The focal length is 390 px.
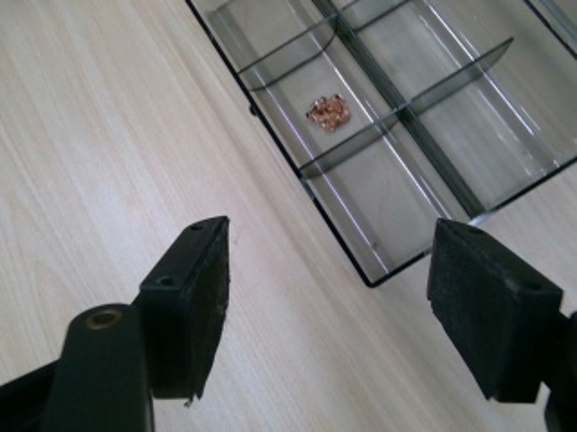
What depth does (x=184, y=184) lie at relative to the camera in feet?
0.705

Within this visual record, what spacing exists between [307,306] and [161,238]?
8.6cm

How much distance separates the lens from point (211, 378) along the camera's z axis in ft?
0.643

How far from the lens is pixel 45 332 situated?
21.1 cm

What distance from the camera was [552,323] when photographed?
0.066 metres

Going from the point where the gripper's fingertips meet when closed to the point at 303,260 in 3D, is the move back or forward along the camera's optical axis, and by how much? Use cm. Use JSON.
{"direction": "forward", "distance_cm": 8.7}

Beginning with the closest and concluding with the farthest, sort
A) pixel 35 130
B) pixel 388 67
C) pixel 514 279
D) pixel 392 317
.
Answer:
pixel 514 279
pixel 392 317
pixel 388 67
pixel 35 130

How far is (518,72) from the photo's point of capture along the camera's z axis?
201mm

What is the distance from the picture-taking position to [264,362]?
19.4cm

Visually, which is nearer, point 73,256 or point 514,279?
point 514,279

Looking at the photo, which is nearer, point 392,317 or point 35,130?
point 392,317

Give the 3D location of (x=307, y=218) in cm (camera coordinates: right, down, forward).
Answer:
(1.0, 0.1, 20.3)

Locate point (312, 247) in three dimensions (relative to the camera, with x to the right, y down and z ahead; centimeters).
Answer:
(1.2, 1.6, 20.0)

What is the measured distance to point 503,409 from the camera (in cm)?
17.8

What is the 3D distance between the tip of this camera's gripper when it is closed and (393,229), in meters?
0.094

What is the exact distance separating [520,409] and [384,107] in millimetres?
160

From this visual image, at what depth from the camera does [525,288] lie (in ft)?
0.218

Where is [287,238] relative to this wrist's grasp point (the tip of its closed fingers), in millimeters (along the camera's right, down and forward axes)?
(-10, 5, 90)

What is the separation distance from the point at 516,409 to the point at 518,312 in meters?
0.148

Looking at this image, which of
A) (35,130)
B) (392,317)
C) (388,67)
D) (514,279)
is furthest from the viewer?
(35,130)

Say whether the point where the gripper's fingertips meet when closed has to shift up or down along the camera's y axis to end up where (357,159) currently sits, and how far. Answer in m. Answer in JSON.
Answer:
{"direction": "up", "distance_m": 0.036}

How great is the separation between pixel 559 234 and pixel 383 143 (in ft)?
0.314

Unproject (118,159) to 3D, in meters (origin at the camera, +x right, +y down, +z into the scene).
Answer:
(-0.097, -0.032, 0.223)

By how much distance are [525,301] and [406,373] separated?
134mm

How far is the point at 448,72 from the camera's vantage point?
0.206 meters

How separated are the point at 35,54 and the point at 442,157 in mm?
251

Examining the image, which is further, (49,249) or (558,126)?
(49,249)
